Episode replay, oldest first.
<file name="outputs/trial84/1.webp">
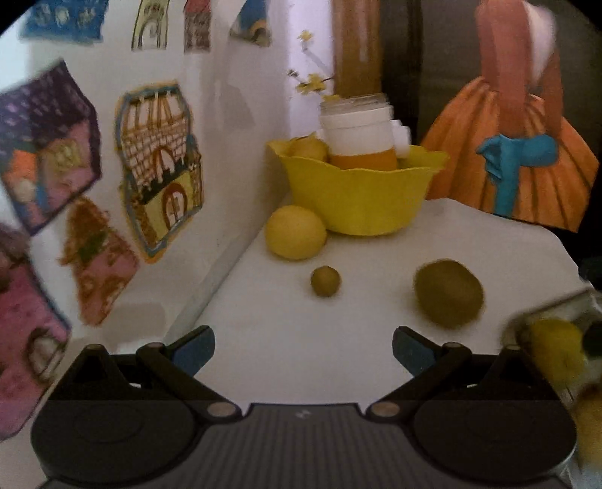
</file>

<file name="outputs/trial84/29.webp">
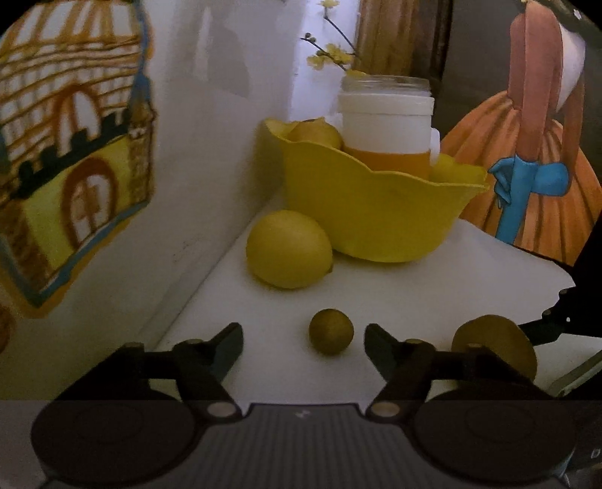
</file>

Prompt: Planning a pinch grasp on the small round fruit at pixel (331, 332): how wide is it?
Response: The width of the small round fruit at pixel (331, 332) is 1.1 inches.

